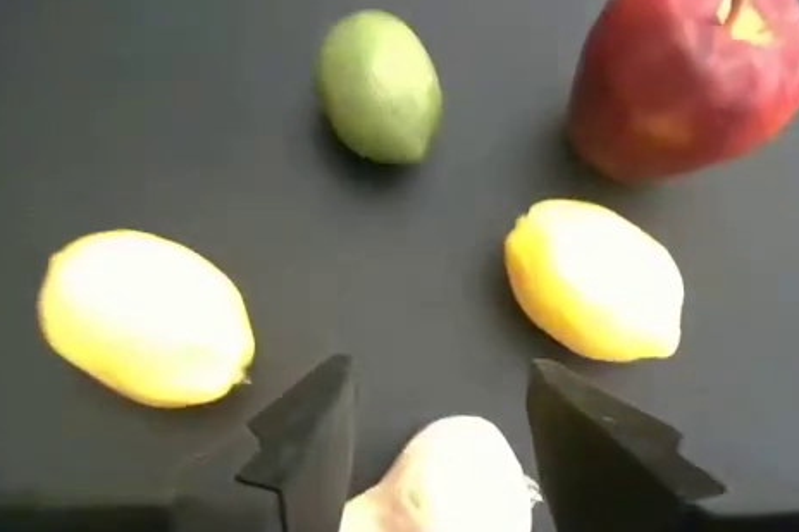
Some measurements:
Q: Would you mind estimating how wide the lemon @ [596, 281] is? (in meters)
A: Approx. 0.068 meters.
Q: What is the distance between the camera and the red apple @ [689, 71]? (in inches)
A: Approx. 7.1 inches.
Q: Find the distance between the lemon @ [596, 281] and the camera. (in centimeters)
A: Approx. 18.5 centimeters.
